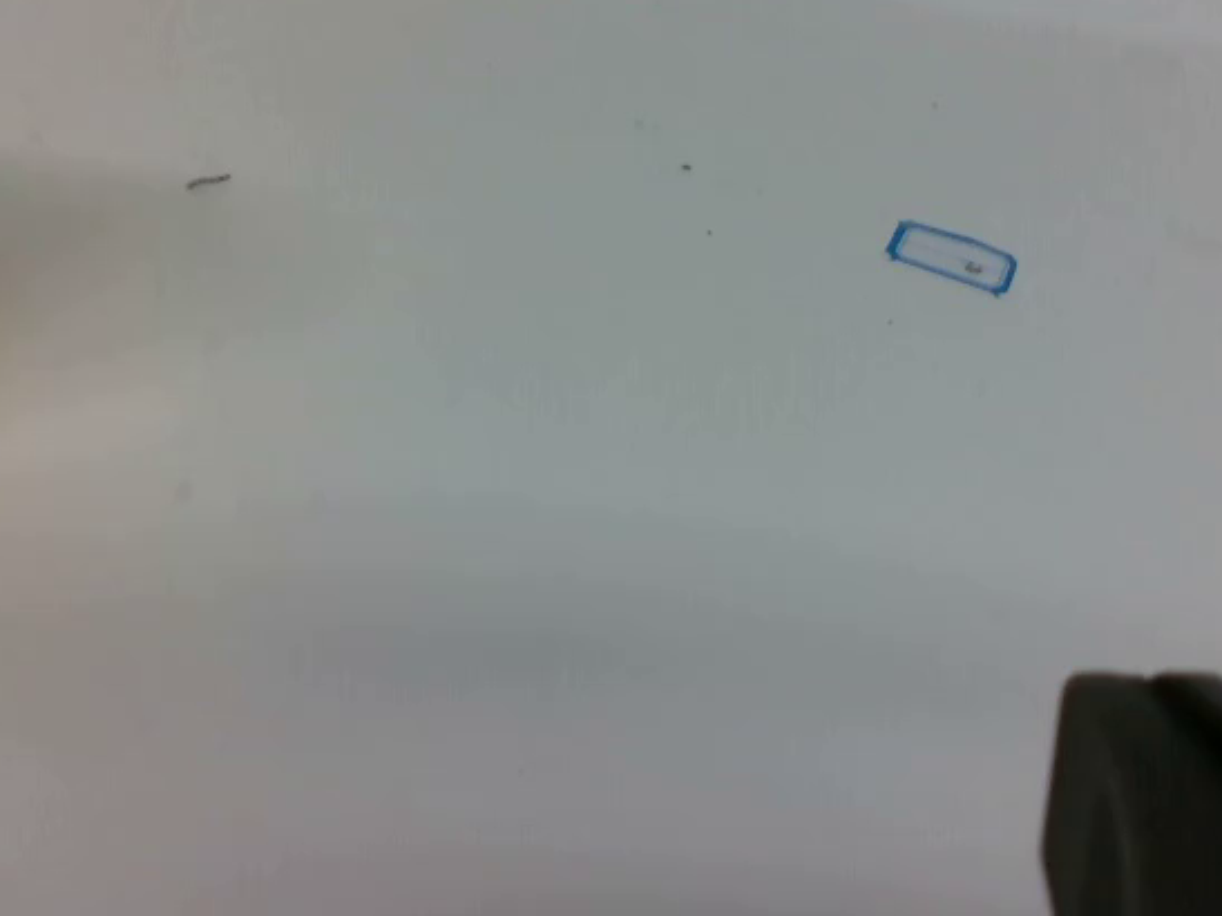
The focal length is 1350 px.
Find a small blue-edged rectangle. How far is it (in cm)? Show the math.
Position in the image: (950, 255)
Edge pixels: (894, 235), (1012, 276)
Apparent size = √((1012 - 894)² + (276 - 235)²) = 125 px
Real size ≈ 3.8 cm
Depth = focal length · real size / apparent size = 1350 · 3.8 / 125 = 41.0 cm
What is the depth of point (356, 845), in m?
0.26
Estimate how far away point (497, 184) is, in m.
0.42
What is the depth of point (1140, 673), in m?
0.32
